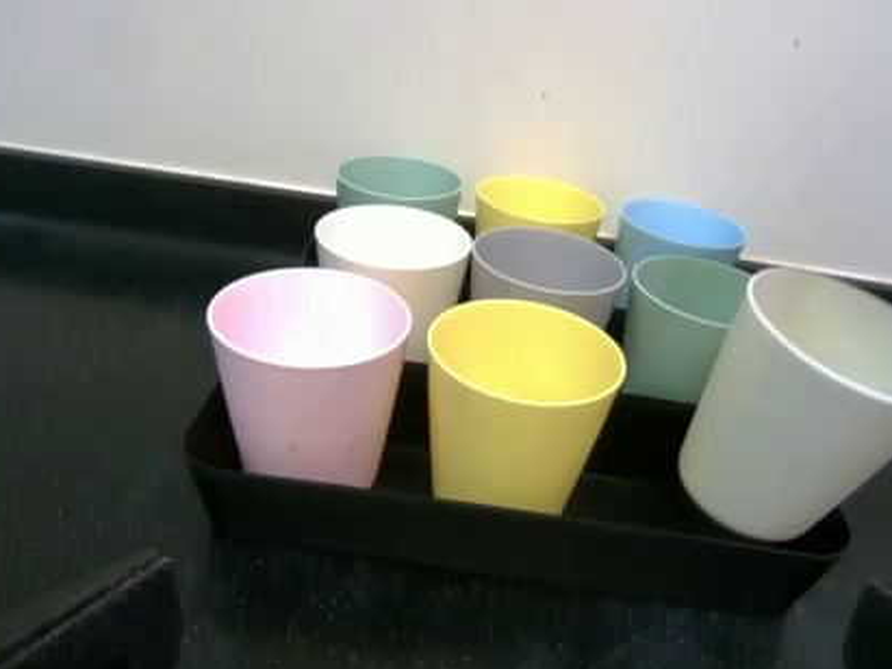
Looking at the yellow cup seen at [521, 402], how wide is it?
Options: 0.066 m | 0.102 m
0.066 m

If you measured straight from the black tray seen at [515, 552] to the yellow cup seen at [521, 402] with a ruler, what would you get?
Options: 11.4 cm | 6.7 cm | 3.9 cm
6.7 cm

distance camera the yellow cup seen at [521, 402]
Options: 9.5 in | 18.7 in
9.5 in

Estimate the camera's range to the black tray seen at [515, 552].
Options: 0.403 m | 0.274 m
0.274 m

